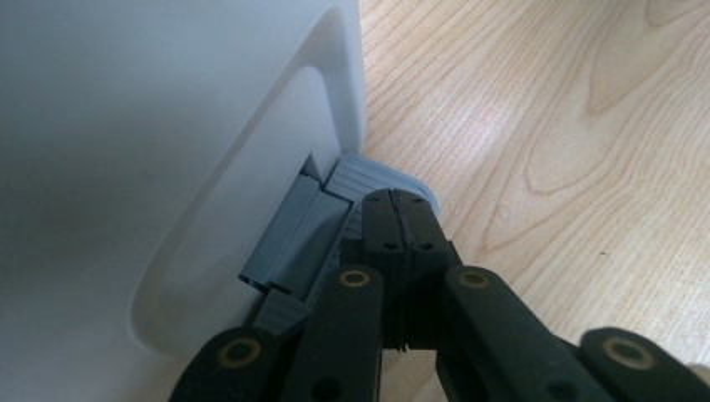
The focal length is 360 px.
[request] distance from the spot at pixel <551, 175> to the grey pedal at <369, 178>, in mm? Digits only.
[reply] 69
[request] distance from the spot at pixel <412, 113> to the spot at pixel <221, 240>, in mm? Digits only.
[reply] 96
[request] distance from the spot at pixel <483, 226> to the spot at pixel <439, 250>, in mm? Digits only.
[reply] 54
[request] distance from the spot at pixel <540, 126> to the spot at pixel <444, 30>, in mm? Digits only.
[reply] 62
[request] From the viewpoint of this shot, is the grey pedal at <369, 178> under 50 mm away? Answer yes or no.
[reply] no
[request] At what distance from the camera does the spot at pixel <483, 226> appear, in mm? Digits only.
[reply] 124
